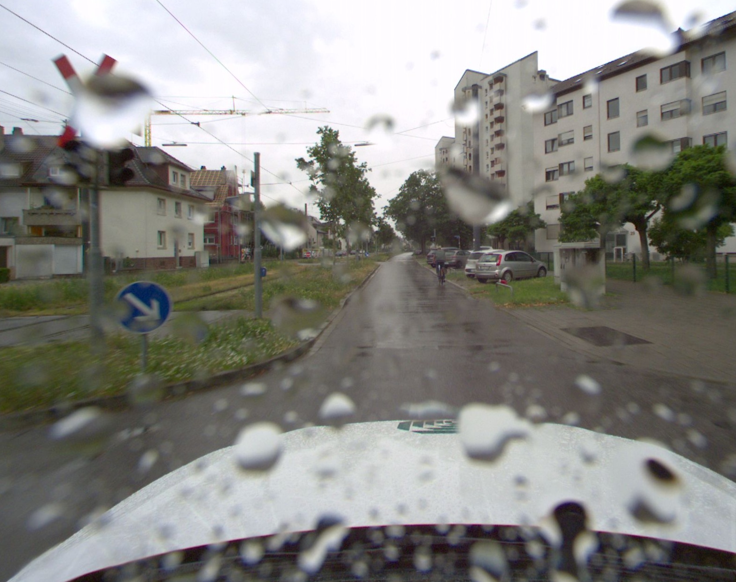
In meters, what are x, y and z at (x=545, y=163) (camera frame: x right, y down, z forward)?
(17.63, -12.29, 41.94)

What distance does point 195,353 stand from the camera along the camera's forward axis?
5.86m

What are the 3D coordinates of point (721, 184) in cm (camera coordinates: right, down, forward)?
(1248, -364, 1422)

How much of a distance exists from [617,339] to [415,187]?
7267 cm

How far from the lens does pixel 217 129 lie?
565 cm

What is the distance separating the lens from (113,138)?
6.29 meters

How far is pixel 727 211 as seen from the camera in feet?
45.2

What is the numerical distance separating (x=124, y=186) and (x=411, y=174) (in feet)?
158

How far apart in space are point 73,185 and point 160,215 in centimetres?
619

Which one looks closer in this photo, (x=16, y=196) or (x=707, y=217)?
(x=707, y=217)

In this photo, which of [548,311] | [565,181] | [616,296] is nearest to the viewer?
[548,311]

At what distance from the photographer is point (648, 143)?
3146 cm

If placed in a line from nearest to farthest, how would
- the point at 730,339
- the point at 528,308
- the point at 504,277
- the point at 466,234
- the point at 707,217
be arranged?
the point at 730,339 < the point at 528,308 < the point at 707,217 < the point at 504,277 < the point at 466,234

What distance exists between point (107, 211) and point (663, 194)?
3843 cm

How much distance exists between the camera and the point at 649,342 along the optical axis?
22.1 feet

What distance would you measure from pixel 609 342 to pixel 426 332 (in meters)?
3.13

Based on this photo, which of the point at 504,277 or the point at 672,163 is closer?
the point at 672,163

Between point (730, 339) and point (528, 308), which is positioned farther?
point (528, 308)

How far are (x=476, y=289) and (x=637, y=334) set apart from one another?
9243mm

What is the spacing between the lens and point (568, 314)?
989 cm

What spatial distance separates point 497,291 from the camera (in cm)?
1404

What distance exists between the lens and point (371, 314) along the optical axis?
10.9m

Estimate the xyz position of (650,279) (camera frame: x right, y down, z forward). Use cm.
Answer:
(1069, -38, 1591)
